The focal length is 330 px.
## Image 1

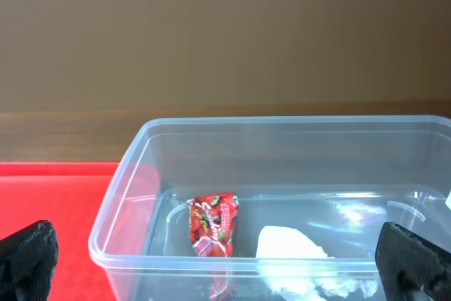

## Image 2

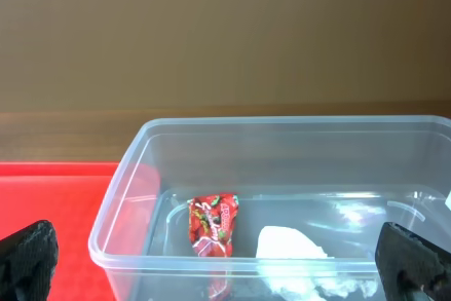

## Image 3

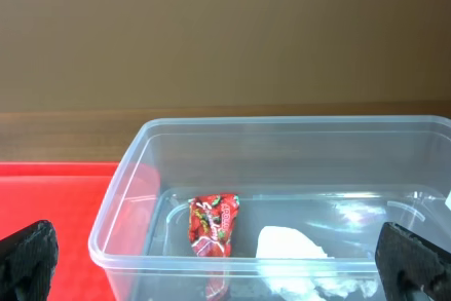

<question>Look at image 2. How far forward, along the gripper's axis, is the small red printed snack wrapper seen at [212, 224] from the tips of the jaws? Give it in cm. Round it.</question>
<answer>For the fingertips to be even with the small red printed snack wrapper seen at [212, 224], the arm must advance 19 centimeters.</answer>
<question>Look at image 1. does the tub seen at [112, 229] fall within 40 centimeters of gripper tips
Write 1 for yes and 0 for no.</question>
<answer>1</answer>
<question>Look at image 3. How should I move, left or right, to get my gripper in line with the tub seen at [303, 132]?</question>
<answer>The lateral correction needed for the tub seen at [303, 132] is to the right.</answer>
